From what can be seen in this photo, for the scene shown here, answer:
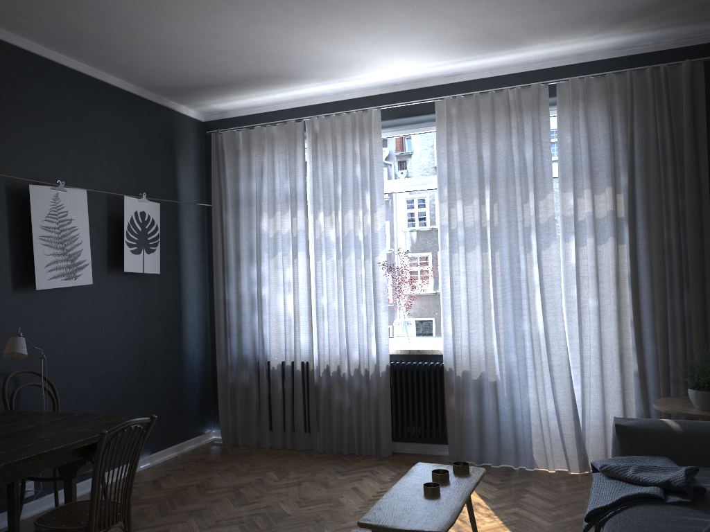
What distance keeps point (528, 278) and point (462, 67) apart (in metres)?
1.69

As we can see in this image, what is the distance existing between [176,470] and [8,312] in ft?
5.72

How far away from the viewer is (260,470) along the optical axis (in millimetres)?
4609

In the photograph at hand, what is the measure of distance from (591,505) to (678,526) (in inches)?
20.1

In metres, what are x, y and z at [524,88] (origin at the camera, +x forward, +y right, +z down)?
(4.51, 1.24, -1.38)

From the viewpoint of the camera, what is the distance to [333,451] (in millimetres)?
4987

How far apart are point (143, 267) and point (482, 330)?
8.62 feet

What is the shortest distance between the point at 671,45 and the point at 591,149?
3.03 feet

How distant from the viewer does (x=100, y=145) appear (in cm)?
451

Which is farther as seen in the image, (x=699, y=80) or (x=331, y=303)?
(x=331, y=303)

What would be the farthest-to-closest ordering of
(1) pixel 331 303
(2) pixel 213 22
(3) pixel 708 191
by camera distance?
(1) pixel 331 303, (3) pixel 708 191, (2) pixel 213 22

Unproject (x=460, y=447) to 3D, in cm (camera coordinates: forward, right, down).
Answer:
(464, 80, 129)

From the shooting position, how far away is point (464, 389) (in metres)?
4.65

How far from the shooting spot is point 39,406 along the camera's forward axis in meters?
3.93

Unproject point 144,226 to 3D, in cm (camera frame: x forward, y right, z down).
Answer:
(477, -163, -38)

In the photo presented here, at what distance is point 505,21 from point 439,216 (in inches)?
57.6

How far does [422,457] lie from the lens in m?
4.81

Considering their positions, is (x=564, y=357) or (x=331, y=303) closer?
(x=564, y=357)

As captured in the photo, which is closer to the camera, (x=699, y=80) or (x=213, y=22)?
(x=213, y=22)

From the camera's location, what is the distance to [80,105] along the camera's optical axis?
14.3 feet

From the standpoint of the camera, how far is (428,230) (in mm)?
5157

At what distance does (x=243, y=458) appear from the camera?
4974 millimetres

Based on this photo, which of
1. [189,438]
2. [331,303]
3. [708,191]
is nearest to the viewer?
[708,191]
